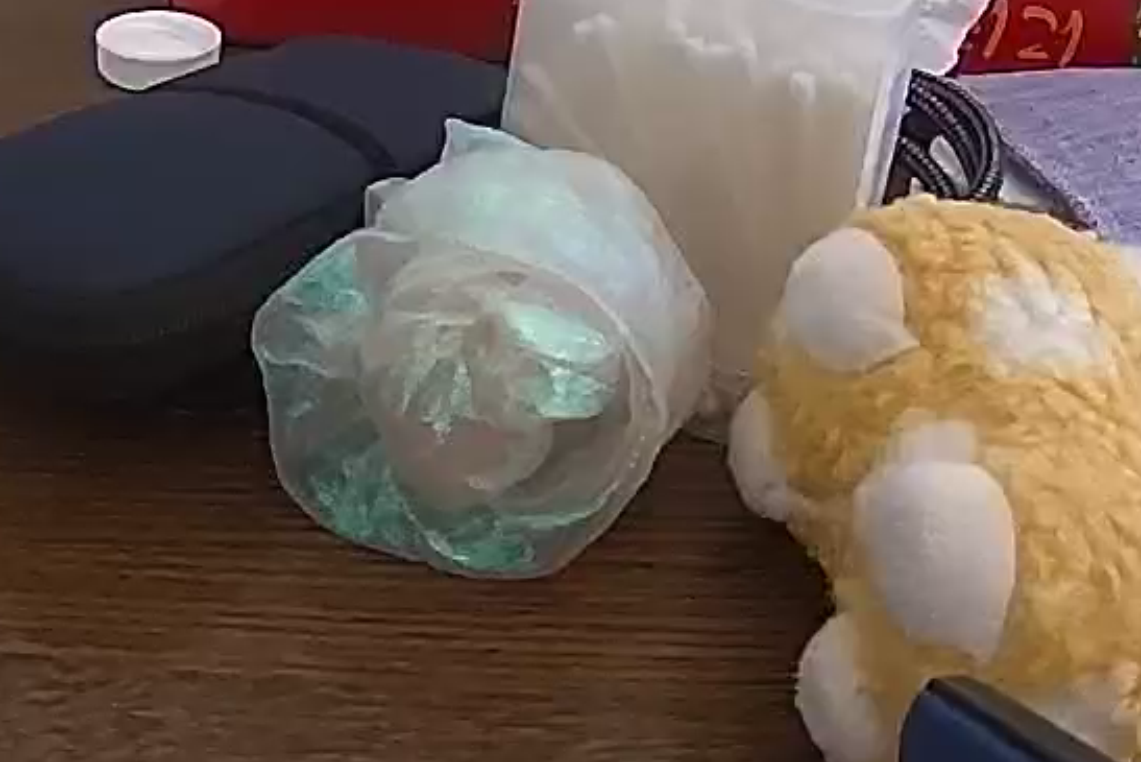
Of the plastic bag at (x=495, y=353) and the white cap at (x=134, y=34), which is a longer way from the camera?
white cap

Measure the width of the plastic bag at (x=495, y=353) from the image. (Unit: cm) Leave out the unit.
7

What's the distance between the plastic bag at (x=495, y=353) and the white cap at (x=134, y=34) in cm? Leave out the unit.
19

